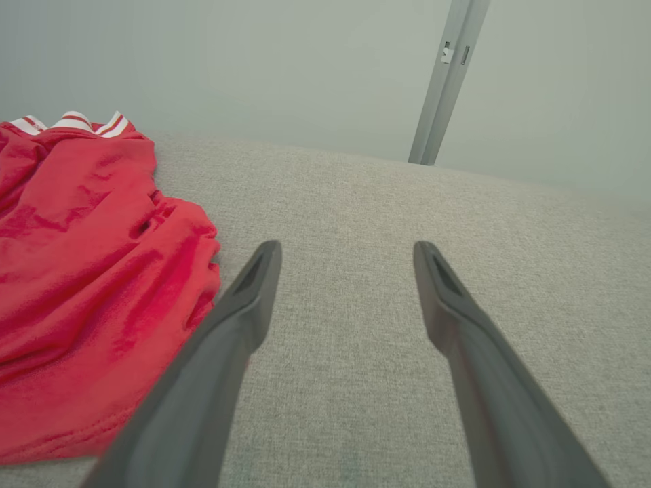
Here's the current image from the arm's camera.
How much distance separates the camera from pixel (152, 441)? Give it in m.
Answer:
approx. 0.057 meters
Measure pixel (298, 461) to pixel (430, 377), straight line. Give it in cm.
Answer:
approx. 8.2 centimeters
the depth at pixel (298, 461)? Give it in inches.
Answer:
approx. 5.9 inches
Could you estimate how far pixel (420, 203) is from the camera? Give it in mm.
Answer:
approx. 324 millimeters
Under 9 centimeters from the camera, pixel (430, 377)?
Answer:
no
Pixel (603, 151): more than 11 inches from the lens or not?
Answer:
yes
